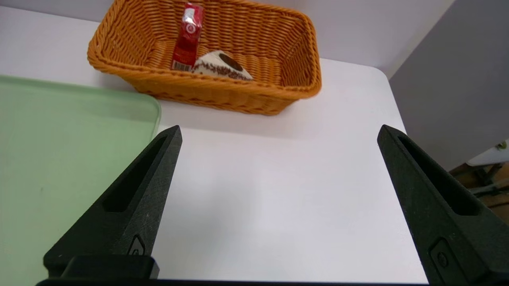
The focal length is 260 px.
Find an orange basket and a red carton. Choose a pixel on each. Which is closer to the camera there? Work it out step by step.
Orange basket: pixel (262, 33), depth ≈ 44.2 cm
Red carton: pixel (186, 47), depth ≈ 36.3 cm
Comparison: 36.3 < 44.2
Closer to the camera: red carton
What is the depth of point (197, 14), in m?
0.35
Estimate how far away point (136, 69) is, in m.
0.30
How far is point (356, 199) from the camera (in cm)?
35.9
